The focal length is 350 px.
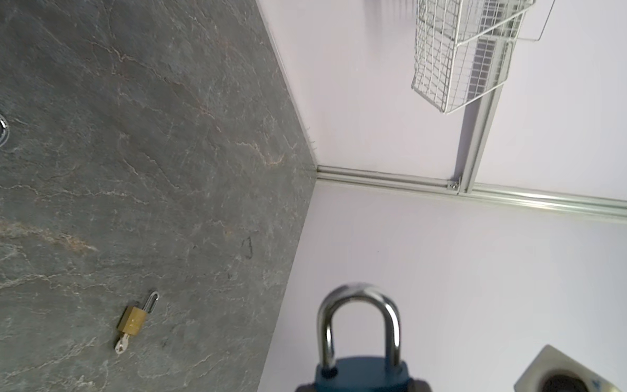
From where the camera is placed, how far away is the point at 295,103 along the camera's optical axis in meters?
0.790

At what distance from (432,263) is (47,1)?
782 mm

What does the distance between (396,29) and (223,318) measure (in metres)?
0.524

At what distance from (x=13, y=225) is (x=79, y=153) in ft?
0.234

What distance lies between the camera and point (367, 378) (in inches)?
3.49

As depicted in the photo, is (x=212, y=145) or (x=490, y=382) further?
(x=490, y=382)

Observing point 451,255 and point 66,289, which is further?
point 451,255

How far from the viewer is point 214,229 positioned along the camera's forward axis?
53.1cm

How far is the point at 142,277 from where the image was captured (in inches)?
16.20

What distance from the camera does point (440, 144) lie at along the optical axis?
0.793 m

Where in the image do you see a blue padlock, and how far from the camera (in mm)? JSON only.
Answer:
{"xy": [362, 385], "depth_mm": 87}

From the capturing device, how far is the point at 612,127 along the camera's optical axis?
596mm

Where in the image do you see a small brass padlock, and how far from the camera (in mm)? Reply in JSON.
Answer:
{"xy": [135, 322], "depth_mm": 394}

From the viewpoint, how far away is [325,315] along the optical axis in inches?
3.64

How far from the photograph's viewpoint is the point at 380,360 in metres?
0.095

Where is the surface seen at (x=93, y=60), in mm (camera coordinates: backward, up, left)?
(-332, 109, 186)

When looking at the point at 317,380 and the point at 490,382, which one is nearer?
the point at 317,380

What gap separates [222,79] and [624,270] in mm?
914

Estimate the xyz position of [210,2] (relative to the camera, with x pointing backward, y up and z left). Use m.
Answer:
(-0.469, 0.227, 0.125)

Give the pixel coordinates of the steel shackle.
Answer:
(358,324)
